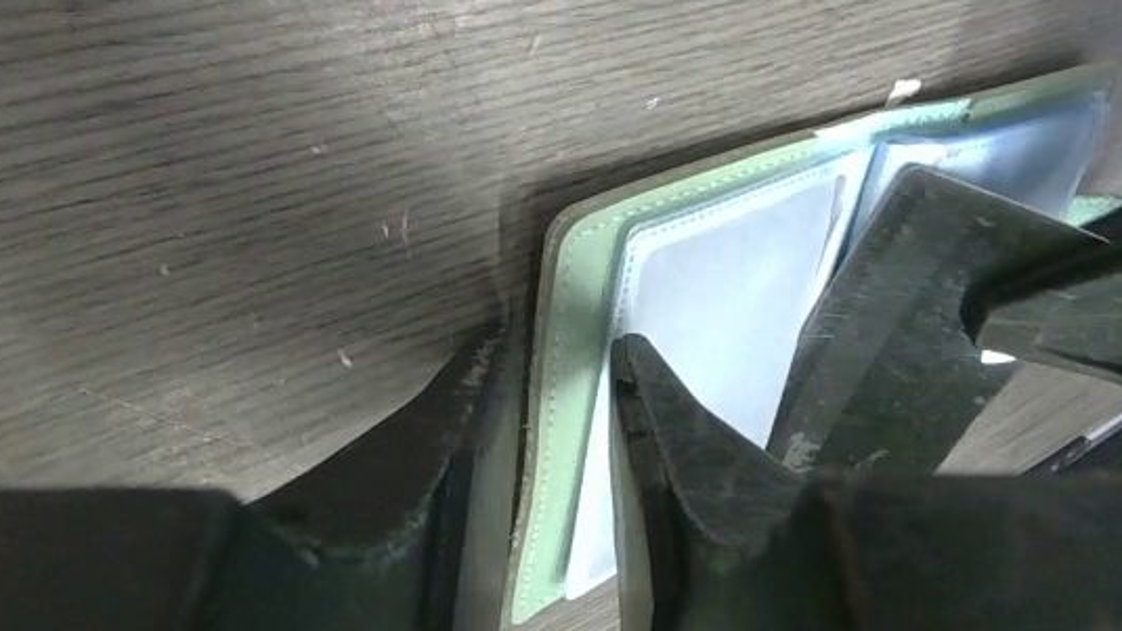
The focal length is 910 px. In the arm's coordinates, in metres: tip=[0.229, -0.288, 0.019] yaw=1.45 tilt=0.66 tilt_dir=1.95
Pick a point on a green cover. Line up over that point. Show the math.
Green cover: pixel (575, 313)
Where the gripper would land: (545, 331)
Offset right in the image ≈ 0.006 m
Offset up in the image ≈ 0.001 m
Image right, in the arm's axes = (cos(yaw), sin(yaw)) = (cos(1.45), sin(1.45)) = (0.121, 0.993)
Image up, in the arm's axes = (-sin(yaw), cos(yaw)) = (-0.993, 0.121)
Move = offset right × image right + offset up × image up = 0.006 × (0.121, 0.993) + 0.001 × (-0.993, 0.121) = (0.000, 0.006) m
Goal = tip + move = (0.229, -0.288) + (0.000, 0.006) = (0.229, -0.282) m
Length of the move = √(0.000² + 0.006²) = 0.006 m
Lined up to begin with (within 0.02 m)? 0.006 < 0.02, so yes
